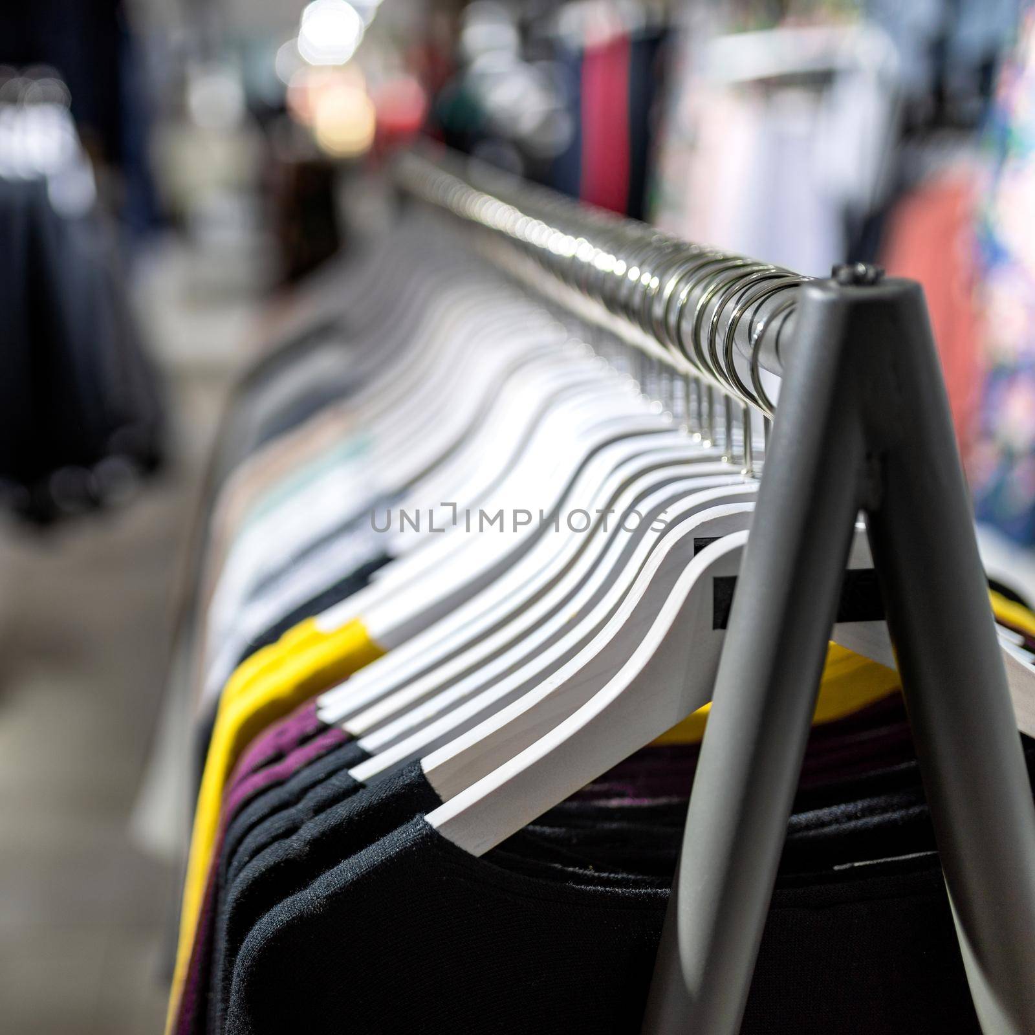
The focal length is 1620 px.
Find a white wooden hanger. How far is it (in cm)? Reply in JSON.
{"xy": [601, 697], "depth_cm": 82.8}
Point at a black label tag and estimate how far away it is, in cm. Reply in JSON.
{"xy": [847, 605], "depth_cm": 81.9}
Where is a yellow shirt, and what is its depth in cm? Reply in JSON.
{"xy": [248, 720], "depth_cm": 101.0}
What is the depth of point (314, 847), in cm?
84.9
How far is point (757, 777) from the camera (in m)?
0.764
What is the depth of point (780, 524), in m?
0.743
